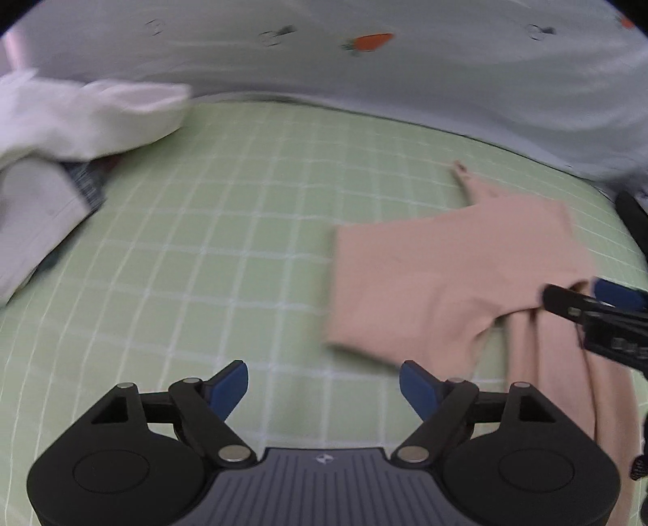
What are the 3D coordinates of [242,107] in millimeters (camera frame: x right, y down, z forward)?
(-125, -284, 386)

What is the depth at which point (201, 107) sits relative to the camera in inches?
15.06

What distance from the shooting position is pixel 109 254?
0.764ft

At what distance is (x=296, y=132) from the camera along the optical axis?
35.3 cm

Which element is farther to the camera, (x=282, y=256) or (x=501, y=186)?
(x=501, y=186)

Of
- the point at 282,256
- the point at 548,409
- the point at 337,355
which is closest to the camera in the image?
the point at 548,409

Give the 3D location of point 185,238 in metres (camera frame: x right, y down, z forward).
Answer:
(-0.125, -0.049, 0.249)

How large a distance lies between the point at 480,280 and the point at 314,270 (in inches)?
6.06

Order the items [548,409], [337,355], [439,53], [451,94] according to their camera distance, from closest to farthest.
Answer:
[548,409] < [337,355] < [439,53] < [451,94]

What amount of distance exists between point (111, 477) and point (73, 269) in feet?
0.910

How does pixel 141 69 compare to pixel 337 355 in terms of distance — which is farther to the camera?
pixel 141 69

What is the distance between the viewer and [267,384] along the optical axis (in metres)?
0.192

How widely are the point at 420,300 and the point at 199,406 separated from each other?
0.198 metres

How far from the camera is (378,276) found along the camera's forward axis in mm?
245

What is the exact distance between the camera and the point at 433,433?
6.6 centimetres

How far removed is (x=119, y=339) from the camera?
0.194 meters

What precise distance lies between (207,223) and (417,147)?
0.956 feet

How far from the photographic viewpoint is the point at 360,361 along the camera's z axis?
0.676ft

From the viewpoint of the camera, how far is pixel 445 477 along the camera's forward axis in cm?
4.9

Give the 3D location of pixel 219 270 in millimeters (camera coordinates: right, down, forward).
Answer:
(-85, -17, 234)

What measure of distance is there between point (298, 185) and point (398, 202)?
10.4 centimetres

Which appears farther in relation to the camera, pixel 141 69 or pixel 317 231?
pixel 141 69

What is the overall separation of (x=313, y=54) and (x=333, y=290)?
14.10 inches
